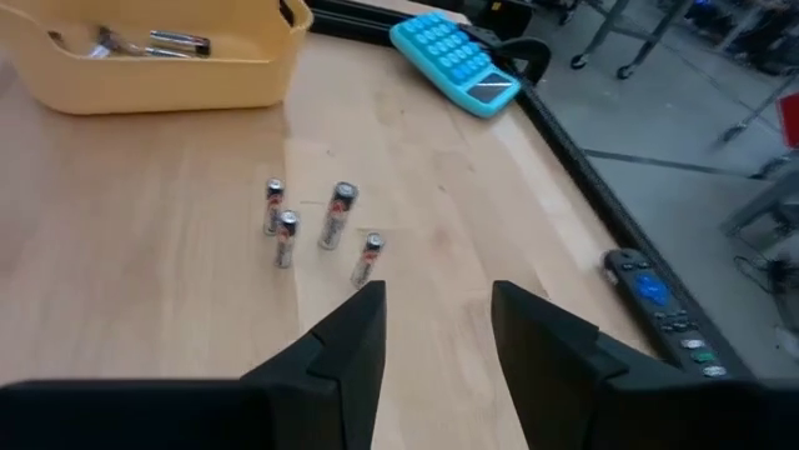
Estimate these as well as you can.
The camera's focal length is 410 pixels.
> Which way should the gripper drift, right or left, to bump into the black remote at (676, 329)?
Right
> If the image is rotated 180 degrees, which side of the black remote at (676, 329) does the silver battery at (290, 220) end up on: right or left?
Right
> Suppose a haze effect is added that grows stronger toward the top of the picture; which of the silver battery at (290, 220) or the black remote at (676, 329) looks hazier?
The silver battery
